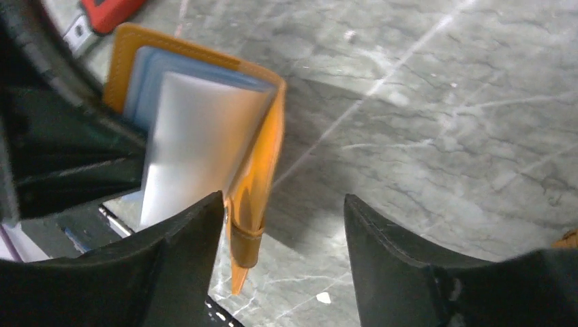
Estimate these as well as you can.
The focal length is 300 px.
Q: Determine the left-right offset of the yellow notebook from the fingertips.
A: Left by 0.021 m.
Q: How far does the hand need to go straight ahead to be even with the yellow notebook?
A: Roughly 0.006 m.
